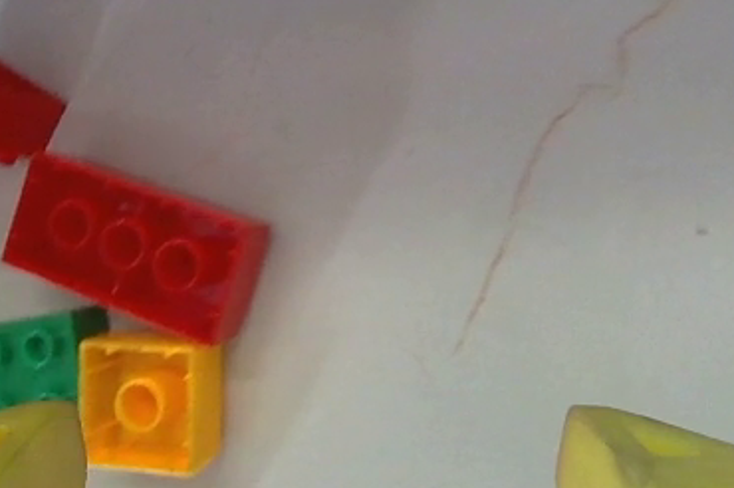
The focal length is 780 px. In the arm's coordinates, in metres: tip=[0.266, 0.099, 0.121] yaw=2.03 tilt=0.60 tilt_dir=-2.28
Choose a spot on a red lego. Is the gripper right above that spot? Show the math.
Red lego: at (171, 260)
Spot straight below the gripper: (428, 328)
Offset right in the picture ≈ -0.063 m
Offset up in the picture ≈ 0.017 m
Picture right, in the arm's axes = (cos(yaw), sin(yaw)) = (cos(2.03), sin(2.03)) = (-0.443, 0.896)
Picture up, in the arm's axes = (-sin(yaw), cos(yaw)) = (-0.896, -0.443)
Move = offset right * picture right + offset up * picture up = -0.063 * (-0.443, 0.896) + 0.017 * (-0.896, -0.443) = (0.013, -0.064) m
Target = tip + move = (0.266, 0.099) + (0.013, -0.064) = (0.279, 0.035) m
Length of the move = sqrt(0.013^2 + (-0.064)^2) = 0.065 m
Lined up (within 0.02 m)? 0.065 >= 0.02, so no
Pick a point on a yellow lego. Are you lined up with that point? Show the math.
Yellow lego: at (149, 395)
Spot straight below the gripper: (428, 328)
Offset right in the picture ≈ -0.070 m
Offset up in the picture ≈ -0.018 m
Picture right, in the arm's axes = (cos(yaw), sin(yaw)) = (cos(2.03), sin(2.03)) = (-0.443, 0.896)
Picture up, in the arm's axes = (-sin(yaw), cos(yaw)) = (-0.896, -0.443)
Move = offset right * picture right + offset up * picture up = -0.070 * (-0.443, 0.896) + (-0.018) * (-0.896, -0.443) = (0.047, -0.055) m
Target = tip + move = (0.266, 0.099) + (0.047, -0.055) = (0.313, 0.044) m
Length of the move = sqrt(0.047^2 + (-0.055)^2) = 0.072 m
Lined up (within 0.02 m)? 0.072 >= 0.02, so no
